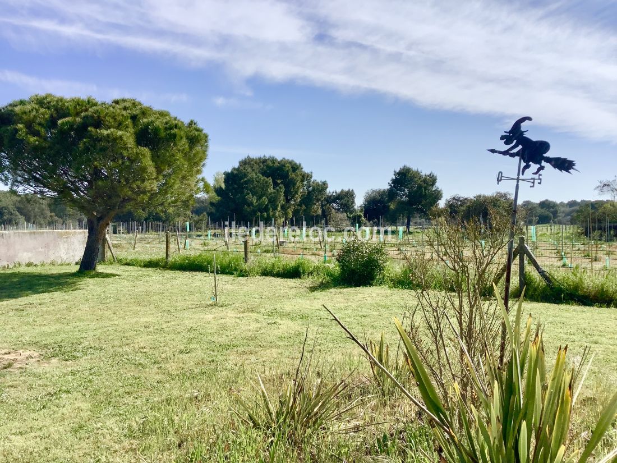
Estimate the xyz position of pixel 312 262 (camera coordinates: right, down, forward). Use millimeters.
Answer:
(115, 858, 11203)

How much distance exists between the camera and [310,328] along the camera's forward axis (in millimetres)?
5777

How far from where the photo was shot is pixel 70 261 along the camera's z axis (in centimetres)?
1448

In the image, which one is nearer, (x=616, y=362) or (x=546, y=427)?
(x=546, y=427)

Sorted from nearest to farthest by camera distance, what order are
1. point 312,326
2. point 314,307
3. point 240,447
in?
point 240,447 < point 312,326 < point 314,307

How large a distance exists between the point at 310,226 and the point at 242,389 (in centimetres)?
3837

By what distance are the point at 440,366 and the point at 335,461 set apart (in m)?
0.74

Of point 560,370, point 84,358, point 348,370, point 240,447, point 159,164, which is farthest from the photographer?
point 159,164

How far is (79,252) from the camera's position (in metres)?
14.8

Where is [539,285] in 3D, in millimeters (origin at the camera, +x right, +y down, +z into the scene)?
(4520, 1052, 8016)

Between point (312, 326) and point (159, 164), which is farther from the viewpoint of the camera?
point (159, 164)

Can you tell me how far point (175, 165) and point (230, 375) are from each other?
342 inches

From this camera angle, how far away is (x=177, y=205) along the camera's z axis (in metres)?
13.0

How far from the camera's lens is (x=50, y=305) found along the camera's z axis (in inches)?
305

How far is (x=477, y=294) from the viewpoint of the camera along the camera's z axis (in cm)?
230

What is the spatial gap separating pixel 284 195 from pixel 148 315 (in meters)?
33.8

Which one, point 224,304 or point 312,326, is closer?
point 312,326

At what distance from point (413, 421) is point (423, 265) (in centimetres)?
109

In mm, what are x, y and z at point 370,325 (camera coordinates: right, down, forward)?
(877, 1334, 5809)

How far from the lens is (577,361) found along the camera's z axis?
13.2 feet

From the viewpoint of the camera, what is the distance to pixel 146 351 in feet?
15.8

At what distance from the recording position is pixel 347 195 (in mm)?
45375

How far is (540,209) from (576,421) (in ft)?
159
